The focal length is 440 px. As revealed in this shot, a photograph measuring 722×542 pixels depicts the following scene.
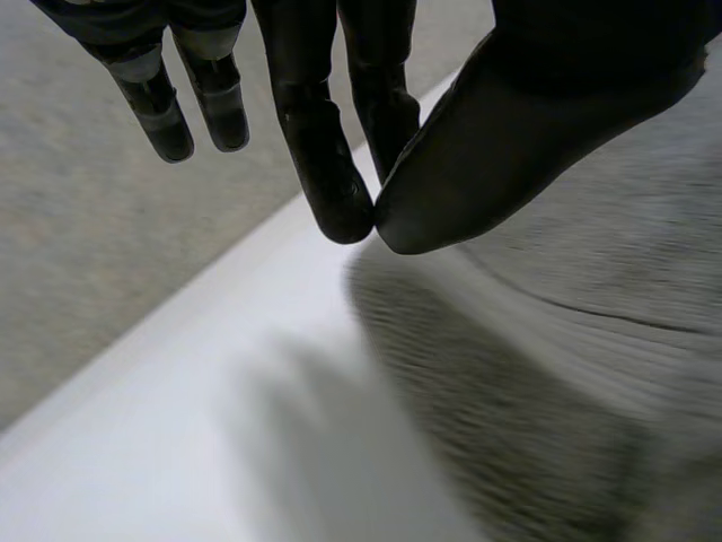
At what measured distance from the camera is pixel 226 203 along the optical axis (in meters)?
0.562

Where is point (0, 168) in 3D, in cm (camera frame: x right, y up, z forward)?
(-36.2, 10.6, 43.9)

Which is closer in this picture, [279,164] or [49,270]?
[49,270]

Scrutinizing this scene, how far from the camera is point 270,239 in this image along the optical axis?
1.726 ft

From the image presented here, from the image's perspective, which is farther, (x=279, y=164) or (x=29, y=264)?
(x=279, y=164)

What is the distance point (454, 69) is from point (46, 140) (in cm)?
59.6

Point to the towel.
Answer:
[564,339]

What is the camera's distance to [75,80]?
0.464m

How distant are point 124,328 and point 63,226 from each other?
12.9 centimetres

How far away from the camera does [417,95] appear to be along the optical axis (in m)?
0.704

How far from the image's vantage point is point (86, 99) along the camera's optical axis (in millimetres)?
471

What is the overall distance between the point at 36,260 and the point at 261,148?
28.4 centimetres

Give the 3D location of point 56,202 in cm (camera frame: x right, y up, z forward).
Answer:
(-32.4, 7.7, 46.7)

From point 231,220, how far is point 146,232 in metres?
0.102

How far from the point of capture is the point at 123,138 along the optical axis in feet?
1.620

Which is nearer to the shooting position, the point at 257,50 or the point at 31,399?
the point at 31,399

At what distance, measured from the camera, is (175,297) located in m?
0.524

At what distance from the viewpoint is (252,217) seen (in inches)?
22.84
